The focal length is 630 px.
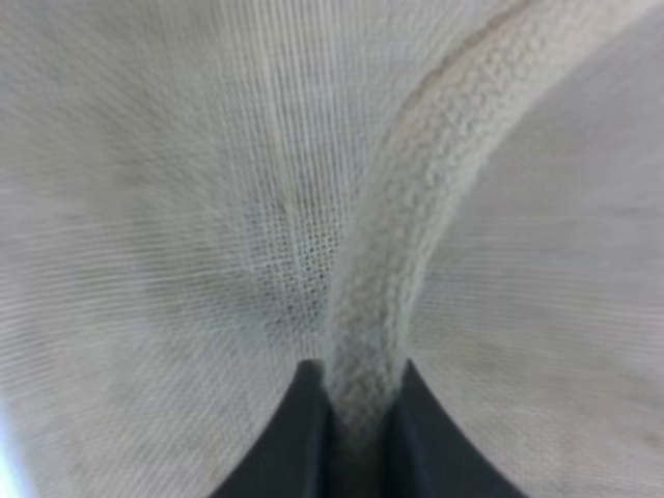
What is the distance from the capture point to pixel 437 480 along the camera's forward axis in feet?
0.267

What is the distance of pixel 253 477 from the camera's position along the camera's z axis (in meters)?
0.082

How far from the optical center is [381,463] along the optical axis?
0.370 ft

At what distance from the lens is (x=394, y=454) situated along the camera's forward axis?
0.099 metres

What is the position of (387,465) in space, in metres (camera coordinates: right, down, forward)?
(0.008, 0.035, 0.105)

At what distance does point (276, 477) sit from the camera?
0.269ft

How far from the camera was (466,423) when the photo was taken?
17.1cm

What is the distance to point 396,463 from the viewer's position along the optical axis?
0.319 feet

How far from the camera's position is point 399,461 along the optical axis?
0.095 metres

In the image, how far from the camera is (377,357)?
4.25 inches
